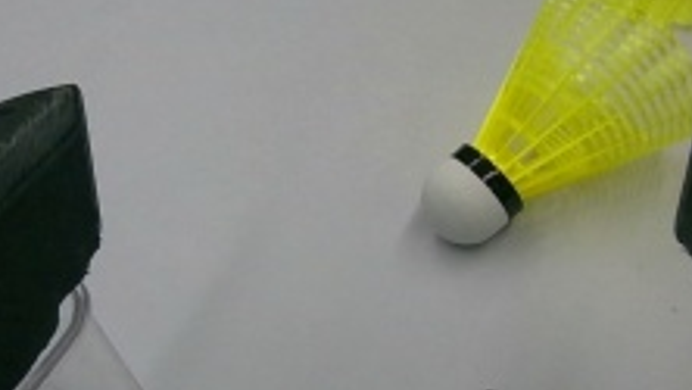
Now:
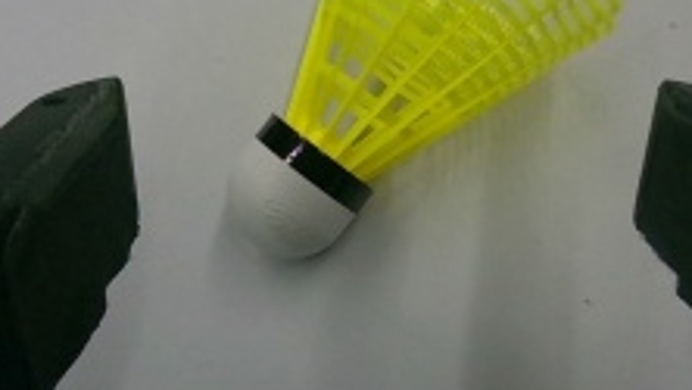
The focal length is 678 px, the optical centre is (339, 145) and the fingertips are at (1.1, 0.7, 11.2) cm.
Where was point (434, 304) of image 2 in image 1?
[557, 293]
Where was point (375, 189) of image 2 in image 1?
[524, 206]
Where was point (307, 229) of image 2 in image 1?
[476, 216]
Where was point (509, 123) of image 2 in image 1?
[628, 191]
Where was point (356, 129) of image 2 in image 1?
[520, 154]
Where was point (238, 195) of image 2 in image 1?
[432, 188]
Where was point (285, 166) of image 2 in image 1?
[468, 170]
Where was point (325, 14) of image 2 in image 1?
[508, 83]
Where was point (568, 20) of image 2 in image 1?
[671, 103]
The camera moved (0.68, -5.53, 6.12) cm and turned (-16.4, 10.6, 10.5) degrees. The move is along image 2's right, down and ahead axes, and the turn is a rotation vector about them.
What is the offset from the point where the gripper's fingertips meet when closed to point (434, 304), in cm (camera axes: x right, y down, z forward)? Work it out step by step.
Same point in image 1: (557, 293)
Lens distortion: small
Corrected for the turn = (557, 293) rotated by (16.4, -10.6, -10.5) degrees = (427, 66)
Parallax in y = 66 − 304 = -238 px
Pixels from centre = 66 − 145 = -79 px
Depth = (focal length × move down − pixels from centre × move ahead) ÷ parallax = (678 × (-5.53) − (-79) × 6.12) ÷ (-238) = (-3749.34 − (-483.48)) ÷ (-238) = -3265.86 ÷ (-238) = 13.7 cm
Right of the camera = (x − centre x) × depth ÷ focal length = (434 − 339) × 13.7 ÷ 678 = 1.9 cm
Down from the camera = (y − centre y) × depth ÷ focal length = (304 − 145) × 13.7 ÷ 678 = 3.2 cm
From the fingertips = (right, down, depth) − fingertips = (1.9, 3.2, 13.7) − (1.1, 0.7, 11.2) = (0.8, 2.5, 2.5) cm
Would closing now pinch that exact spot? no
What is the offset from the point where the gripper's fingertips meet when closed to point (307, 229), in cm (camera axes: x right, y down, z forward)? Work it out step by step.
Same point in image 1: (476, 216)
Lens distortion: small
Corrected for the turn = (476, 216) rotated by (16.4, -10.6, -10.5) degrees = (342, 7)
Parallax in y = 7 − 229 = -222 px
Pixels from centre = 7 − 145 = -138 px
Depth = (focal length × move down − pixels from centre × move ahead) ÷ parallax = (678 × (-5.53) − (-138) × 6.12) ÷ (-222) = (-3749.34 − (-844.56)) ÷ (-222) = -2904.78 ÷ (-222) = 13.1 cm
Right of the camera = (x − centre x) × depth ÷ focal length = (307 − 339) × 13.1 ÷ 678 = -0.6 cm
Down from the camera = (y − centre y) × depth ÷ focal length = (229 − 145) × 13.1 ÷ 678 = 1.6 cm
From the fingertips = (right, down, depth) − fingertips = (-0.6, 1.6, 13.1) − (1.1, 0.7, 11.2) = (-1.7, 0.9, 1.9) cm
Would closing now pinch that exact spot? maybe
